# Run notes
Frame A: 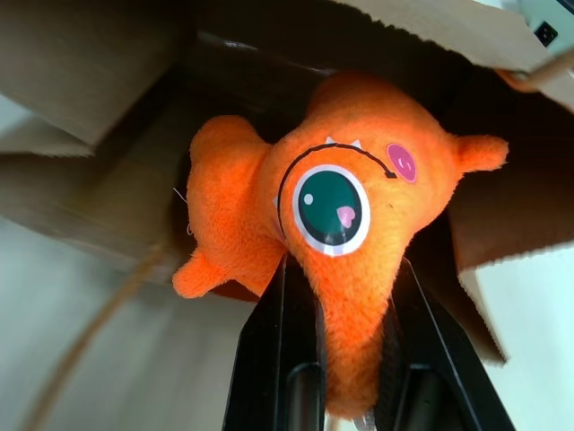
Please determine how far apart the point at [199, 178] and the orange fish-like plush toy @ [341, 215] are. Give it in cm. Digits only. 6.3
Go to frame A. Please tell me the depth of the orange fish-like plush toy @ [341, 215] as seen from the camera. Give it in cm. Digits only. 7.1
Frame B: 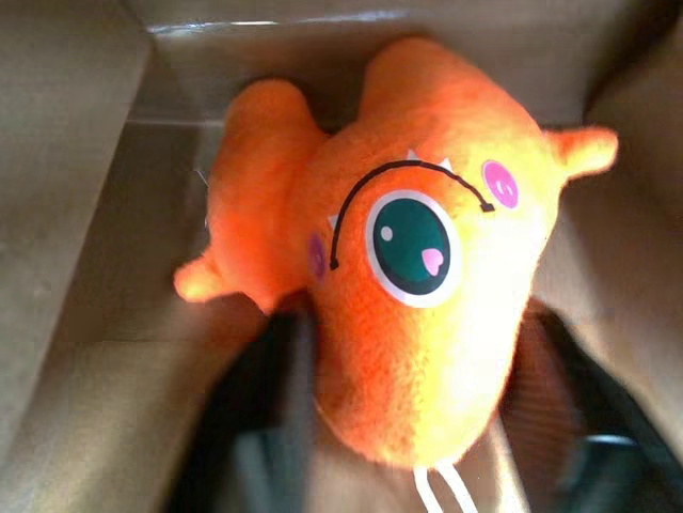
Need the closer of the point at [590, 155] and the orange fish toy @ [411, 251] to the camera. orange fish toy @ [411, 251]
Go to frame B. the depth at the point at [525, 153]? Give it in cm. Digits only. 9.3
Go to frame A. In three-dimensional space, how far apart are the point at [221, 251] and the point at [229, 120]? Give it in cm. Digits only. 5.4
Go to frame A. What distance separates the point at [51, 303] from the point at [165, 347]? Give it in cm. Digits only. 5.5
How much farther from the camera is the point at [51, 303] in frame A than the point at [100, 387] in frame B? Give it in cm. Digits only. 4.4
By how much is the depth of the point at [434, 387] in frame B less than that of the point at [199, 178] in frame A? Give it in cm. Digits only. 4.5
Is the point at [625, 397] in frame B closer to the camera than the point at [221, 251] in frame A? yes
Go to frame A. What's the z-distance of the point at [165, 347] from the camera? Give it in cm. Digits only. 16.4
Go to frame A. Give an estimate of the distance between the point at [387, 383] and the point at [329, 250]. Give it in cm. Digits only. 2.6
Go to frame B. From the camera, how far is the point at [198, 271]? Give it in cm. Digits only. 12.3
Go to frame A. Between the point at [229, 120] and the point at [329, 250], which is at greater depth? point at [229, 120]
